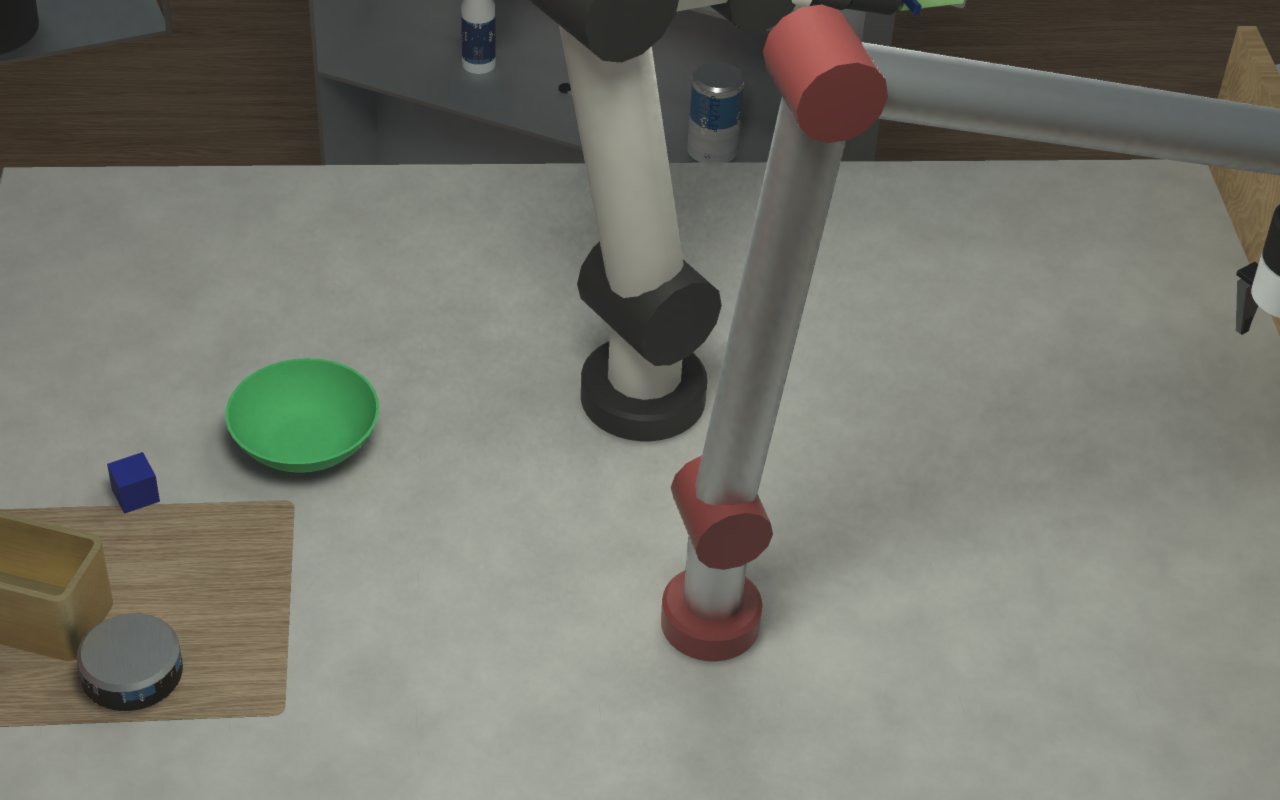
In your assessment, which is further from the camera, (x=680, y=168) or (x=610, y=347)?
(x=680, y=168)

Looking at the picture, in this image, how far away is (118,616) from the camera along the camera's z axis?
1816 mm

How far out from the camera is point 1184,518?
6.564 ft

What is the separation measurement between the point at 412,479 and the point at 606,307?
244 mm

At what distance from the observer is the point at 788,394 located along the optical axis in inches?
82.74

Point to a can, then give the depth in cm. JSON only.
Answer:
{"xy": [130, 662], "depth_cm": 178.0}

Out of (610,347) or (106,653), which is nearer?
(106,653)

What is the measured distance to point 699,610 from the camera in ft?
6.018

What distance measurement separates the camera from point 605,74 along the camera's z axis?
1.736 metres

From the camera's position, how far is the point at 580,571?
6.305 ft

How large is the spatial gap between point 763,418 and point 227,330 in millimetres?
690

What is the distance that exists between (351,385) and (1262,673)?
34.56 inches

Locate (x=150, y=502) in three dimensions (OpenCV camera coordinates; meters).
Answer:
(-0.450, 0.094, 1.956)

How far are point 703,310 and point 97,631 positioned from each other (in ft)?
2.009

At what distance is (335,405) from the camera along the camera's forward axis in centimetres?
204.7

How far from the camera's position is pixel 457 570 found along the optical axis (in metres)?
1.917

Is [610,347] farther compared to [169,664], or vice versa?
[610,347]

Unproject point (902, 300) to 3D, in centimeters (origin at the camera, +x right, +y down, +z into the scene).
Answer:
(27.3, -10.3, 221.2)

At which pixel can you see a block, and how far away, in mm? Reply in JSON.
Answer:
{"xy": [133, 482], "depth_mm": 1931}
